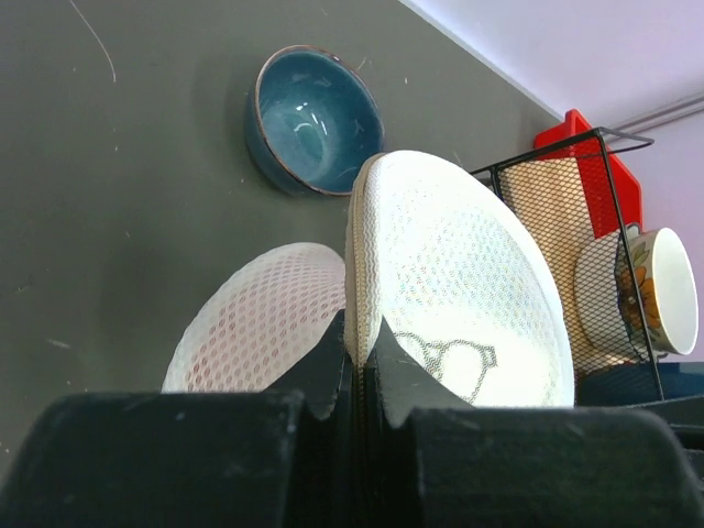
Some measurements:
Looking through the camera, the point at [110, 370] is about 31.0 cm away.
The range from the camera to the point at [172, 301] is 34.4 cm.
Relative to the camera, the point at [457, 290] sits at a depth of 17.6 cm.
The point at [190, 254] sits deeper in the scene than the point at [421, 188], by 18.6 cm.
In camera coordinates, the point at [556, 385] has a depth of 18.2 cm.
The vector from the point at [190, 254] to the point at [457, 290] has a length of 25.8 cm.
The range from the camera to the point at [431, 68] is 61.3 cm.
